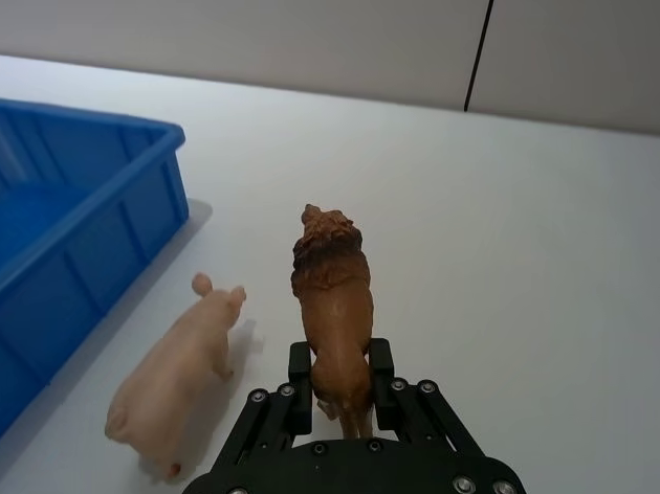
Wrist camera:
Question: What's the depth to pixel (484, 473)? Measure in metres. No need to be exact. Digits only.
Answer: 0.10

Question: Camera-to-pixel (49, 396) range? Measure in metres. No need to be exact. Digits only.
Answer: 0.21

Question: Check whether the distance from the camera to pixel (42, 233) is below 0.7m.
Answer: Yes.

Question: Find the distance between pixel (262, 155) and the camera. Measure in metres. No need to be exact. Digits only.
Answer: 0.40

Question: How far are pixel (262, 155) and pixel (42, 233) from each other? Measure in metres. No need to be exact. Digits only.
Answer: 0.19

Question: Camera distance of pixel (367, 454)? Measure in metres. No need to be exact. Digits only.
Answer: 0.11

